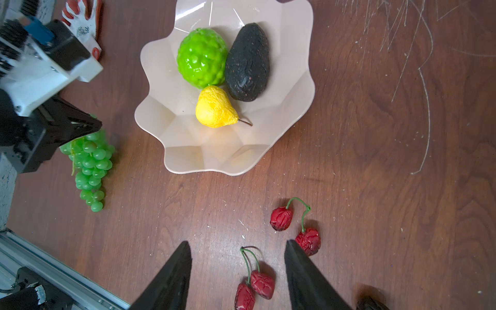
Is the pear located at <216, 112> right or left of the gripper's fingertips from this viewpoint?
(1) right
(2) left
2
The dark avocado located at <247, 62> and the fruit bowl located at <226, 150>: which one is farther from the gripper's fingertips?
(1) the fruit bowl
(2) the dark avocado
2
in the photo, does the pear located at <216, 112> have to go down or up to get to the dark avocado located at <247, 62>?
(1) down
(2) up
2
